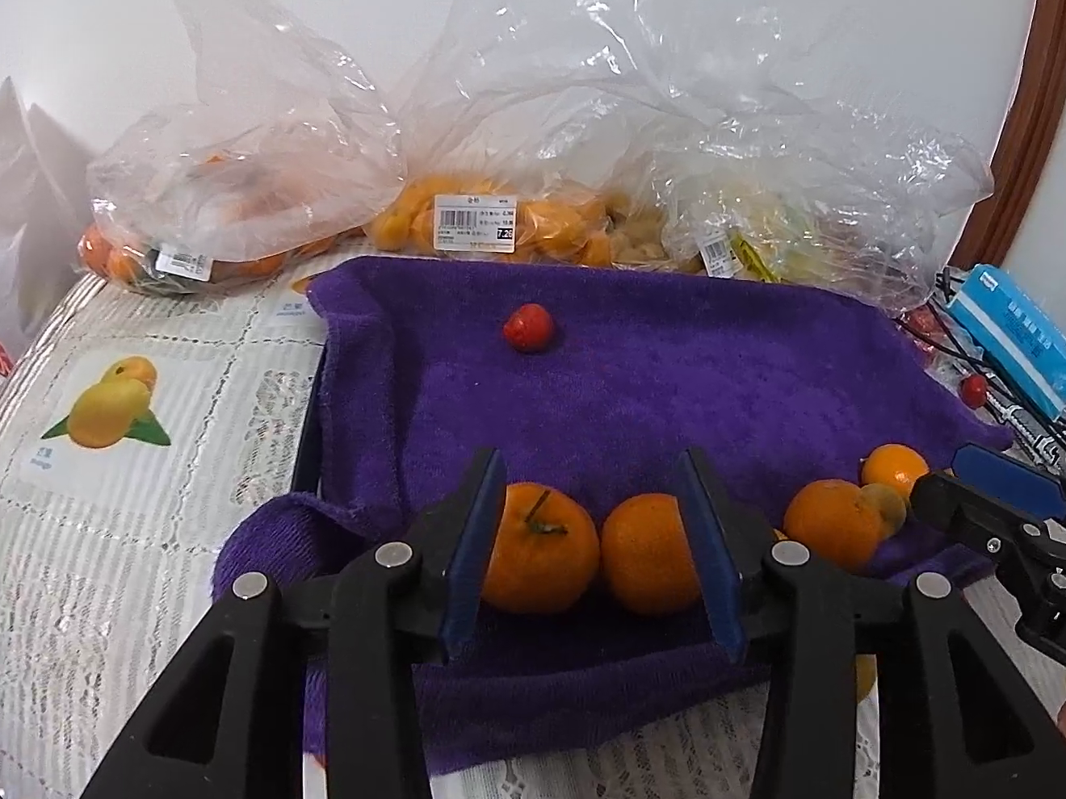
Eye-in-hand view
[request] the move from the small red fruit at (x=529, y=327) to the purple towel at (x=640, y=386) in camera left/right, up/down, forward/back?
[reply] Right: 56 mm / down: 30 mm / forward: 5 mm.
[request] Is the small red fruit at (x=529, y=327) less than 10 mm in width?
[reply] No.
